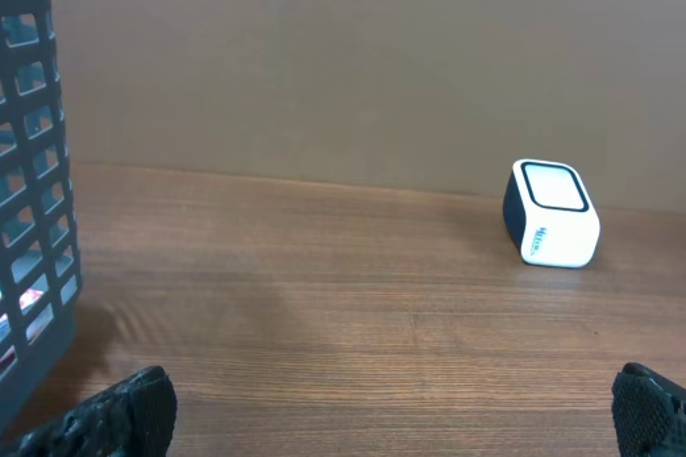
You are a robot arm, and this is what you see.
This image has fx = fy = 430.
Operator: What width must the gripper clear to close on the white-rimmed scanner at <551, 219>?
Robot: The width across the white-rimmed scanner at <551, 219> works out to 11.4 centimeters.
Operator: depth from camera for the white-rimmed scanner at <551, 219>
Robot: From the viewpoint of this photo, the white-rimmed scanner at <551, 219> is 47.8 centimeters away.
